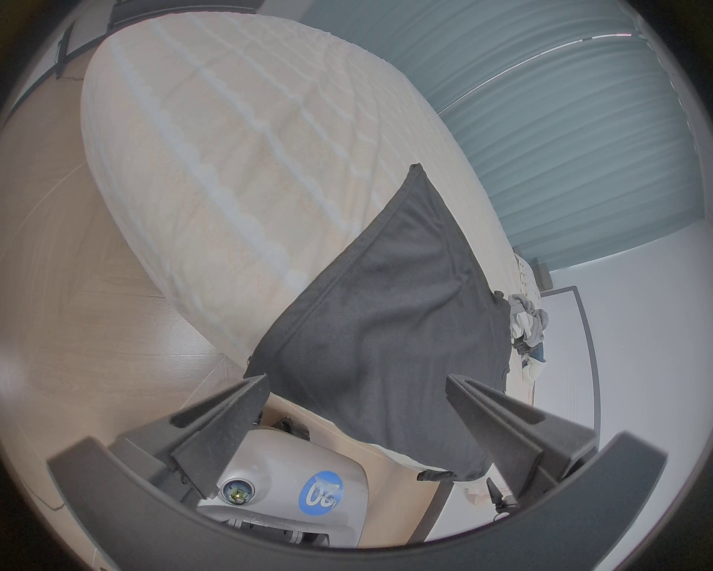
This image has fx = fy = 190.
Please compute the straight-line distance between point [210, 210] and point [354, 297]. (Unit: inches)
5.2 in

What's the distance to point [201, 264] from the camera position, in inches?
4.3 in

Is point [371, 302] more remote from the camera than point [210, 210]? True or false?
true

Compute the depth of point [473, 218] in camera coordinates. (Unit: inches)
21.5 in

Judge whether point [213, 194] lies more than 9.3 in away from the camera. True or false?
false

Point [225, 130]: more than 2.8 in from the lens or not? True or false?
true

